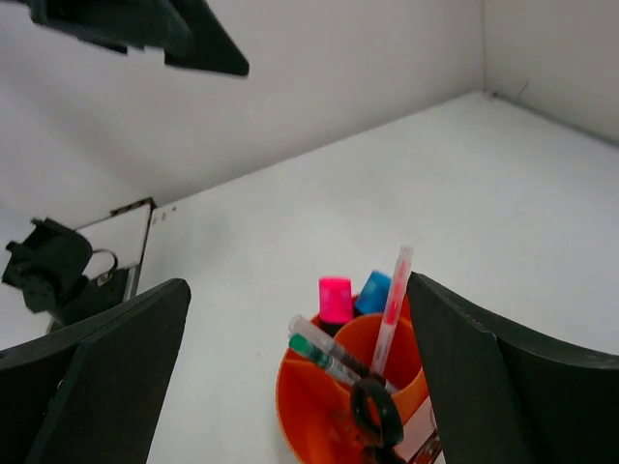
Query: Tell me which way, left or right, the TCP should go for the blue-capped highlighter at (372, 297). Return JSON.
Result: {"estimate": "right"}
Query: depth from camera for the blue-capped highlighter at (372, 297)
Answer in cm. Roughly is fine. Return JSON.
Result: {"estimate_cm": 29}
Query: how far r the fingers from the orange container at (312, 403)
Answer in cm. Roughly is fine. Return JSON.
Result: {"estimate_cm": 16}
